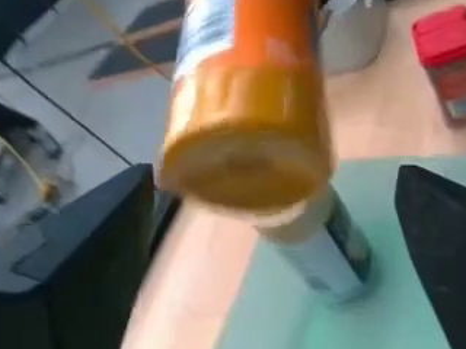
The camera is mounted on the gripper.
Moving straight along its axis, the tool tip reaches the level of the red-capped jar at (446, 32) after 28 centimetres.
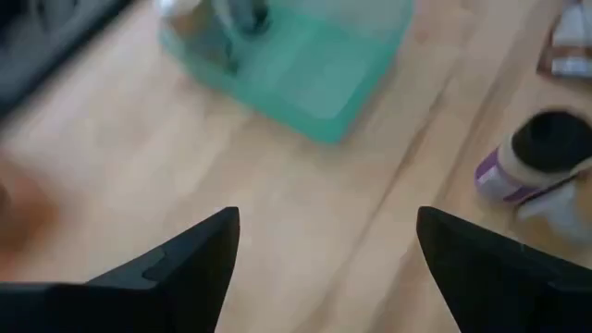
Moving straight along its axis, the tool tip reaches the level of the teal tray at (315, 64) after 32 centimetres.
